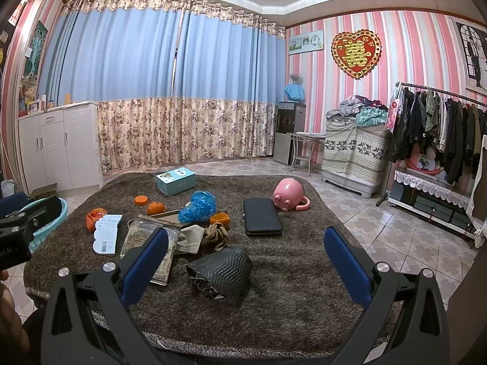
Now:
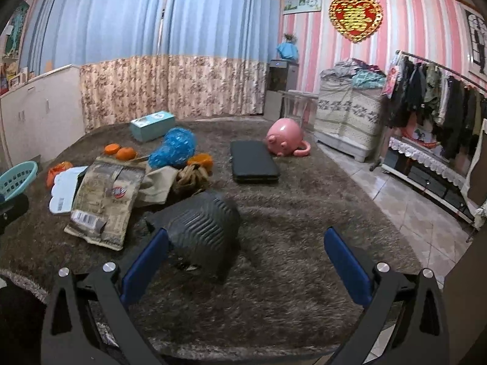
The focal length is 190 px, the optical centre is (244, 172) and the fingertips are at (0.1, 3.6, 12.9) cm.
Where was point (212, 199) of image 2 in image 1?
[233, 253]
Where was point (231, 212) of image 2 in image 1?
[246, 262]
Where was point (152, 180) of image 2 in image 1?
[185, 235]
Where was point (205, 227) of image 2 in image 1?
[229, 271]
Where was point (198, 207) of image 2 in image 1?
[224, 258]
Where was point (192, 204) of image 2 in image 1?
[220, 256]
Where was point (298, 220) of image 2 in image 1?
[294, 265]
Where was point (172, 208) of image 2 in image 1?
[205, 259]
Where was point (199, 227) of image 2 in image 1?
[225, 271]
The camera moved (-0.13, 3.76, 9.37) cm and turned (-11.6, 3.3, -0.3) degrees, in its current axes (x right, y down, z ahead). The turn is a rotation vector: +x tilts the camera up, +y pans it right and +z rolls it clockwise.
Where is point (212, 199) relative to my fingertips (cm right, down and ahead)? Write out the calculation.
Same point in image 1: (233, 253)
Lens distortion: too large to triangulate
Depth by eye ~ 17.9 cm
Right of the camera = (x - centre x) * depth / focal length = (212 - 244) * 17.9 / 190 = -3.0 cm
Down from the camera = (y - centre y) * depth / focal length = (199 - 172) * 17.9 / 190 = 2.5 cm
Offset = (right, down, depth) - fingertips = (-3.0, 2.5, 17.9) - (0.1, 3.6, 12.9) = (-3.1, -1.1, 5.0) cm
Is that point where the fingertips would close? no
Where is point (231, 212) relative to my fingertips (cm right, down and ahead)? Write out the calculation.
Same point in image 1: (246, 262)
Lens distortion: small
With the camera's turn undone = (246, 262) rotated by (11.6, -3.3, 0.3) degrees = (235, 219)
Disparity in y = 219 - 212 = 7 px, too small to triangulate
Depth by eye ~ 17.8 cm
Right of the camera = (x - centre x) * depth / focal length = (231 - 244) * 17.8 / 190 = -1.2 cm
Down from the camera = (y - centre y) * depth / focal length = (212 - 172) * 17.8 / 190 = 3.7 cm
Offset = (right, down, depth) - fingertips = (-1.2, 3.7, 17.8) - (0.1, 3.6, 12.9) = (-1.3, 0.1, 4.9) cm
Is that point where the fingertips would close? no
